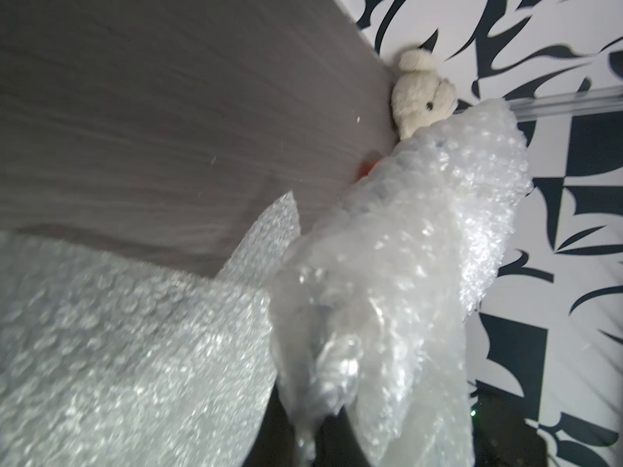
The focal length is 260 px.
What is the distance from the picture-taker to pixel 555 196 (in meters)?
0.640

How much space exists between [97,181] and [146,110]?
0.169 feet

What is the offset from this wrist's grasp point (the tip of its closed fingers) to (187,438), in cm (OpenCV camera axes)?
(-9.1, 10.0, 10.3)

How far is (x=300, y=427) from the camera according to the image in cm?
6.9

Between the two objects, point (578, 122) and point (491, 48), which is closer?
point (491, 48)

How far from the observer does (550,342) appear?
65.3 centimetres

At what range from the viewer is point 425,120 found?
0.479 metres

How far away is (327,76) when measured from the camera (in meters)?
0.329

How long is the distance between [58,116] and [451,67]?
0.628 metres

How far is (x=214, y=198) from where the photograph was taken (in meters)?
0.204

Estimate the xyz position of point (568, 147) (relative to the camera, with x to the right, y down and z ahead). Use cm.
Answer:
(58.2, -18.4, 62.9)

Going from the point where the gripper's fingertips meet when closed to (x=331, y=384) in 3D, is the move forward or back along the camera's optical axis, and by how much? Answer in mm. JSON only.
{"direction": "back", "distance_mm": 26}

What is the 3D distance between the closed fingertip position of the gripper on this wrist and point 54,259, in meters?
0.136

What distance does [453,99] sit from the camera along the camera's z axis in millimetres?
482

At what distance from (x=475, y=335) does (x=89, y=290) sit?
33.34 inches

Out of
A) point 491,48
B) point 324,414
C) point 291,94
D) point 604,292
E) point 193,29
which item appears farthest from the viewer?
point 604,292

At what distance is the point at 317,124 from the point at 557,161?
0.647 metres

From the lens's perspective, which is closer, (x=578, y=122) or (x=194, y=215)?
(x=194, y=215)

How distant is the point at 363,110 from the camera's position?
41.7cm

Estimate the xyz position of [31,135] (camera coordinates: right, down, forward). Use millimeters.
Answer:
(-136, -45, 117)

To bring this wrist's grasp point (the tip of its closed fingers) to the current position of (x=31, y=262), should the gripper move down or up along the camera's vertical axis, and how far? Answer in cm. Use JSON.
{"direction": "up", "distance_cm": 3.5}

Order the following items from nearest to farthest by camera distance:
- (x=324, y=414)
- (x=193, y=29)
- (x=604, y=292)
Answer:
1. (x=324, y=414)
2. (x=193, y=29)
3. (x=604, y=292)

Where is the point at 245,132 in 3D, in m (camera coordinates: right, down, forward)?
(-0.058, -0.083, 0.224)

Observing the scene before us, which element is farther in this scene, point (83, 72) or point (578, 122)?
point (578, 122)

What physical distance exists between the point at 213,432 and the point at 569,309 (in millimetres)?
786

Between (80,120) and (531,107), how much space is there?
2.825 ft

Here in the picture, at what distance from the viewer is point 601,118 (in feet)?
1.983
